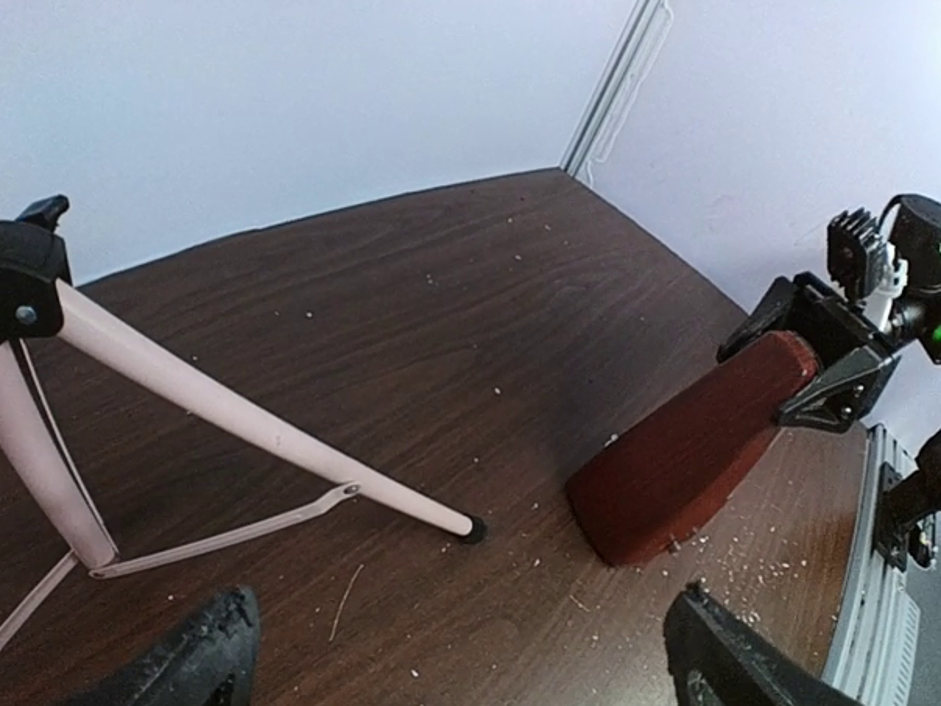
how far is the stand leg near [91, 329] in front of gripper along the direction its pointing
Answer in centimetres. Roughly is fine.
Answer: 5
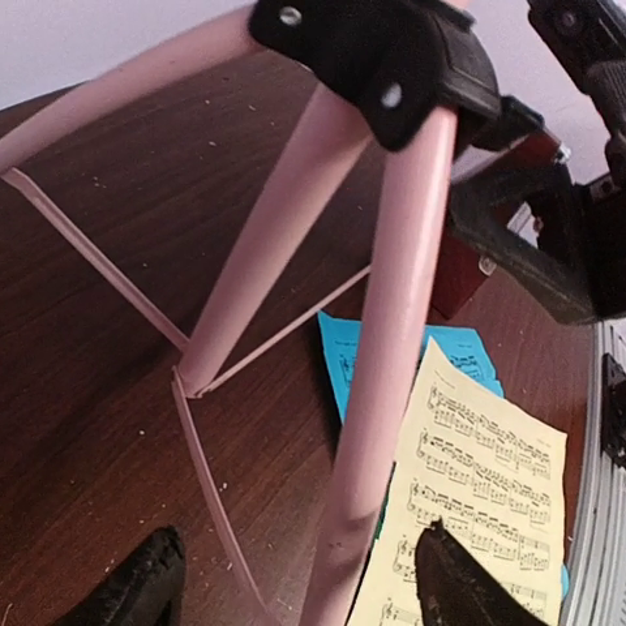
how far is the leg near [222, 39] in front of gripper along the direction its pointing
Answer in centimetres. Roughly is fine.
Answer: 5
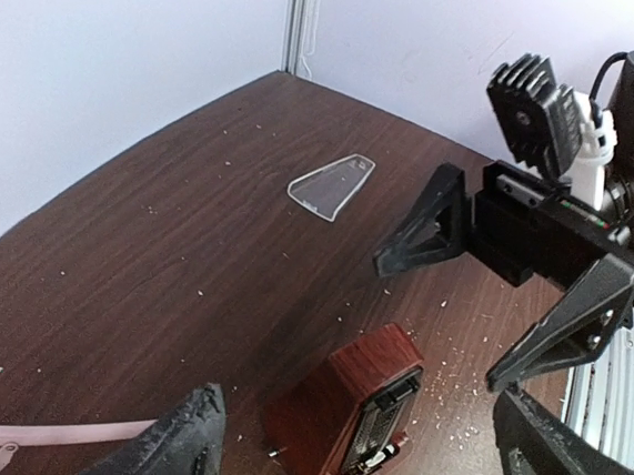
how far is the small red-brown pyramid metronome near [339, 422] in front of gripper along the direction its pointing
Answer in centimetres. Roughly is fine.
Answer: 4
